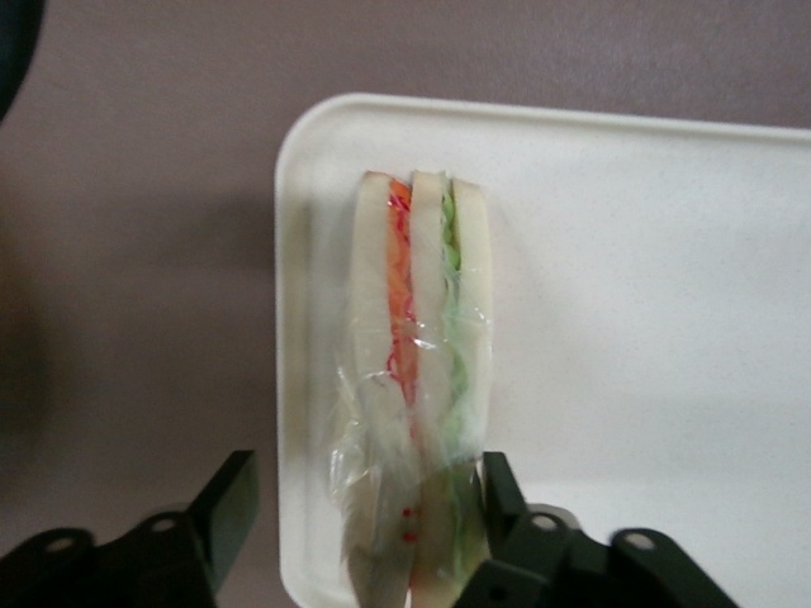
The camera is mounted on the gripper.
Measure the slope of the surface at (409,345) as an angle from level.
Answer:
35 deg.
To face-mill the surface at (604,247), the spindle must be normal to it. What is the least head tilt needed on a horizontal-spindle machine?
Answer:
89 deg.
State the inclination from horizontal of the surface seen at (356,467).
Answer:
46 deg.
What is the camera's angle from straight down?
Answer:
18 deg.
